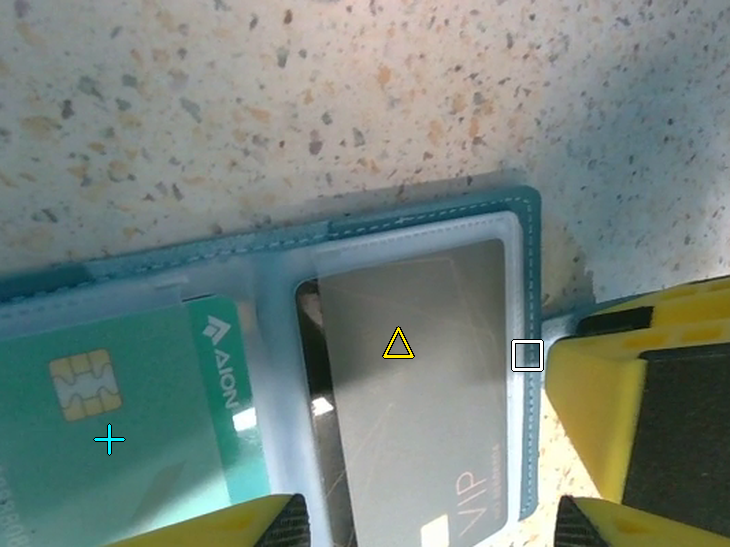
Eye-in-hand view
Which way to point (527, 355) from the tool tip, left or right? Right, no doubt.
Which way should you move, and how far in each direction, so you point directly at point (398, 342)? Move the gripper 0.3 inches to the left and 0.6 inches up.
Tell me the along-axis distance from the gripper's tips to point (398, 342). Estimated 1.5 inches.
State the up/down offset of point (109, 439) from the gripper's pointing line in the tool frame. Around 0.6 inches up, I think.
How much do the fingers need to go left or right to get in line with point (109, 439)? From here, 2.2 inches to the left.
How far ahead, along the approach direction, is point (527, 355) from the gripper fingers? 2.5 inches ahead.
